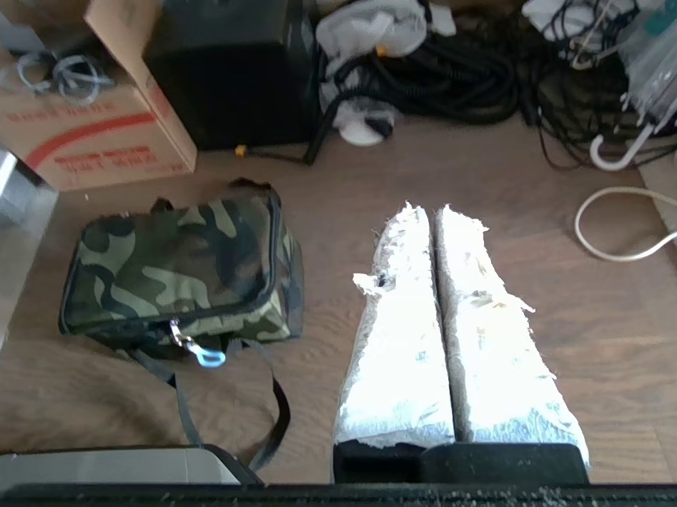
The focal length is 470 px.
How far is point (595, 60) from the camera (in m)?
0.95
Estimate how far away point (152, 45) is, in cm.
83.6
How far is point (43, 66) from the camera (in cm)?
83.0
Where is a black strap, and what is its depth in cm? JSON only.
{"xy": [155, 366], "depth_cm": 67.6}
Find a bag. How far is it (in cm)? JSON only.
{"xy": [184, 284], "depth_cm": 66.0}
